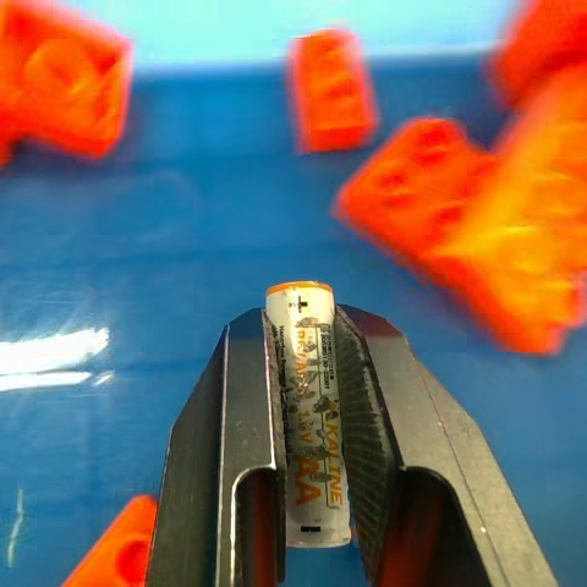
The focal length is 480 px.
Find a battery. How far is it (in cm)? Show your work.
Position in the image: (307, 402)
Edge pixels: (298, 281), (317, 547)
Apparent size = √((317 - 298)² + (547 - 281)²) = 267 px
True size ≈ 4.9 cm
Depth = focal length · true size / apparent size = 480 · 4.9 / 267 = 8.8 cm
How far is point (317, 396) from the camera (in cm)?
8.9
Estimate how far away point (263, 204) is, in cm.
13.1
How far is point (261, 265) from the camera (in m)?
0.125
